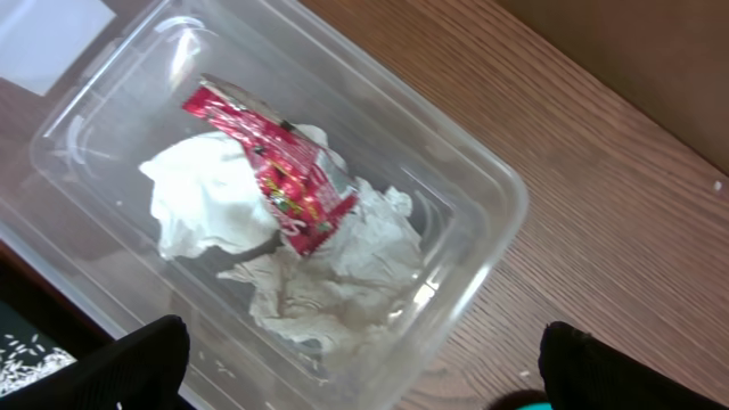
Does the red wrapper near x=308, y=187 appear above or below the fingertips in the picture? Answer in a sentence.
The red wrapper near x=308, y=187 appears above the fingertips in the picture.

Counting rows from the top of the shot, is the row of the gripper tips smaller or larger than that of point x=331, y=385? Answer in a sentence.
The row number is smaller for the gripper tips.

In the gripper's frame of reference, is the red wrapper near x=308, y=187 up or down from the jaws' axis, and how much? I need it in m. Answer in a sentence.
The gripper should go 0.026 meters down.

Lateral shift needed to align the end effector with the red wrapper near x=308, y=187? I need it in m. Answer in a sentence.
That's 0.038 meters left.

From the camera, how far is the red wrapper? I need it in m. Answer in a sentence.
I'd say 0.249 meters.

